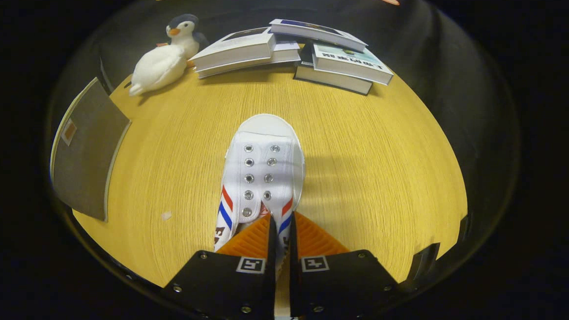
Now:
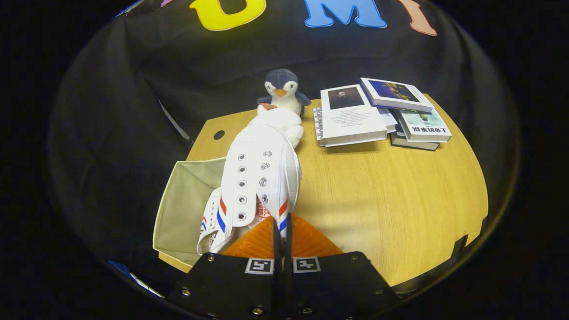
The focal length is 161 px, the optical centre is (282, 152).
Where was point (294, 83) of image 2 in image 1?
[189, 23]
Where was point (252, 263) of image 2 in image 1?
on the gripper
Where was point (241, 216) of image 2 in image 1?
moved
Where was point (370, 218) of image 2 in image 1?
[220, 167]
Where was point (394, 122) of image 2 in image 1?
[295, 47]
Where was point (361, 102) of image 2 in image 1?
[260, 32]
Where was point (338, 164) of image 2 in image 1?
[206, 96]
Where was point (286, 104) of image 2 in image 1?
[179, 42]
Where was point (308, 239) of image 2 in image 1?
on the gripper
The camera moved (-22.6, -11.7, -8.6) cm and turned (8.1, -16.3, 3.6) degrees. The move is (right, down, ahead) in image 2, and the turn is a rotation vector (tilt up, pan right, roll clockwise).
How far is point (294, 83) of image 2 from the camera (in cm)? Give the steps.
Match in image 1: (189, 23)
Lens distortion: too large to triangulate
Depth ≈ 44.0 cm
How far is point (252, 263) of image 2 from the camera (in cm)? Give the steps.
Match in image 1: it moves with the camera, so can't triangulate
Depth ≈ 6.6 cm
